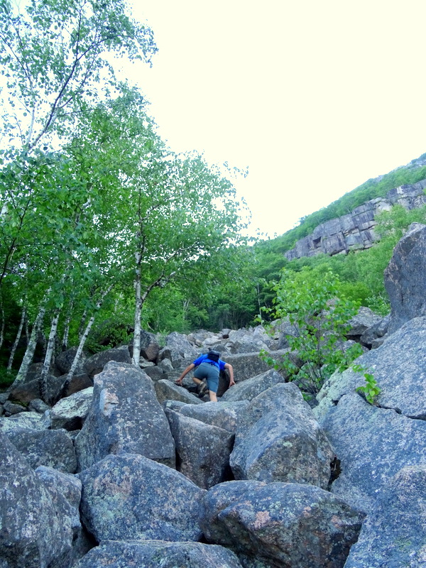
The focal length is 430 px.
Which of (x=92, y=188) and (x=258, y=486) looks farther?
(x=92, y=188)

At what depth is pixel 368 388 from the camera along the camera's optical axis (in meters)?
5.18

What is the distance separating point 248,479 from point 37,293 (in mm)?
10616

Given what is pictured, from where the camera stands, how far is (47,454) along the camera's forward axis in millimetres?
5586

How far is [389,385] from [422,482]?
7.31 feet

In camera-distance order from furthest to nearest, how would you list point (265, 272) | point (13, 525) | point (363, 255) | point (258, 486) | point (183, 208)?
point (265, 272) → point (363, 255) → point (183, 208) → point (258, 486) → point (13, 525)

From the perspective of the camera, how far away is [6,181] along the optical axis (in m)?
8.41

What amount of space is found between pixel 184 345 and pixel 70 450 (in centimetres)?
1208

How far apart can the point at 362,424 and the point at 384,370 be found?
3.03 feet

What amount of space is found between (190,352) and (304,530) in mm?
14177

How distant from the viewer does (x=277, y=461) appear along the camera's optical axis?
176 inches

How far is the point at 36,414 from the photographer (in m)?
10.4

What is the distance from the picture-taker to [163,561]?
2.79 m

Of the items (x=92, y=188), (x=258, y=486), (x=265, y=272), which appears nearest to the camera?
(x=258, y=486)

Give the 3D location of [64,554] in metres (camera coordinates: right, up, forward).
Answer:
(-1.14, -2.08, 3.33)

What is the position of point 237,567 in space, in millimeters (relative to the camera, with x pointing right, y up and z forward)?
(180, -2090, 3197)

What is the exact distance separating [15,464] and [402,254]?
6.98 meters

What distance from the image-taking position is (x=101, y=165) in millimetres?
11688

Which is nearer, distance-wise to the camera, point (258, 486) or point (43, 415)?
point (258, 486)

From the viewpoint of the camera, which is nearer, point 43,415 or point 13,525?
point 13,525

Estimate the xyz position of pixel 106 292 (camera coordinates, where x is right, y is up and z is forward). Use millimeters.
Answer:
(-3830, -318, 15555)

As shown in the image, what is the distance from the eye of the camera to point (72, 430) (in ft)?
25.1

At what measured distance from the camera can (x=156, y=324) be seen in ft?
101
